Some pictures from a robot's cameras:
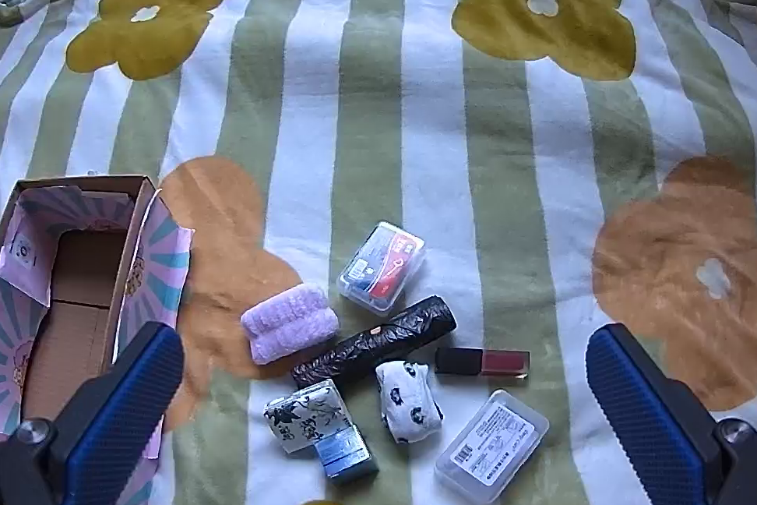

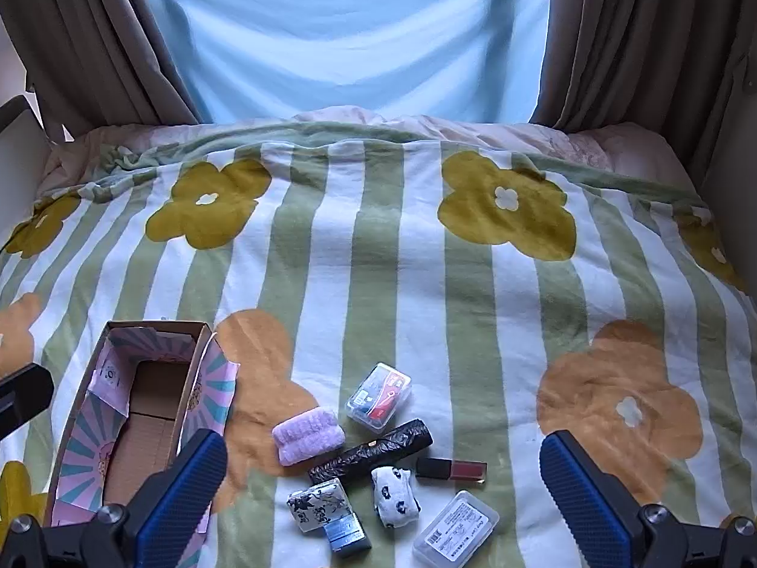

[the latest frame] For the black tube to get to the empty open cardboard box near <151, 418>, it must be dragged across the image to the left.
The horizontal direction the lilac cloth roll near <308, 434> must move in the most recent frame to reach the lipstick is right.
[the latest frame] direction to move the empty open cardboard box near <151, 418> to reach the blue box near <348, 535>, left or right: right
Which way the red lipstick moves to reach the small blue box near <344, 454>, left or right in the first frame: left.
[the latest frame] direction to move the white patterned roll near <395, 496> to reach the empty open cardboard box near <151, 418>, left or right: left
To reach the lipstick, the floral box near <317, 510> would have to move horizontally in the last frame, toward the right.
